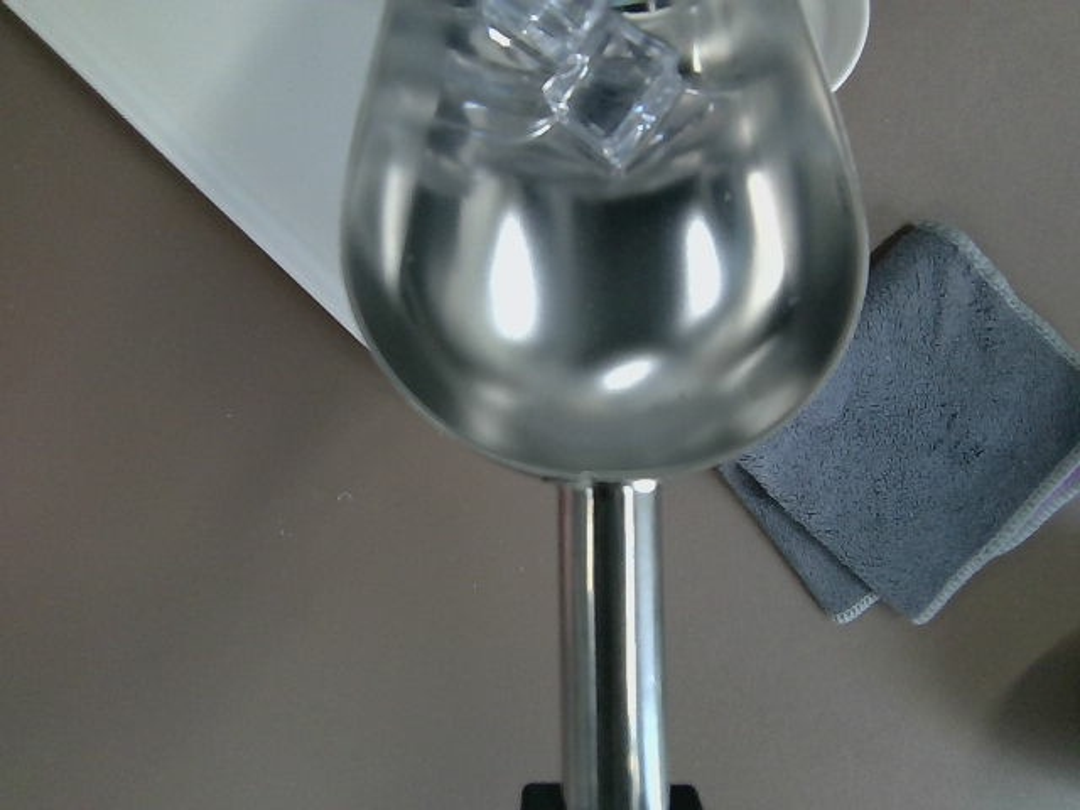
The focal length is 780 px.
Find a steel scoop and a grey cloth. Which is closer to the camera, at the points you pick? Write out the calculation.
Steel scoop: at (604, 328), depth ≈ 14.2 cm
Grey cloth: at (928, 459), depth ≈ 31.2 cm
Depths: 14.2 < 31.2
Answer: steel scoop
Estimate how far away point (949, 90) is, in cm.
29.4
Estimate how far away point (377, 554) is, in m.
0.315
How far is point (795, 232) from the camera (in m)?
0.168
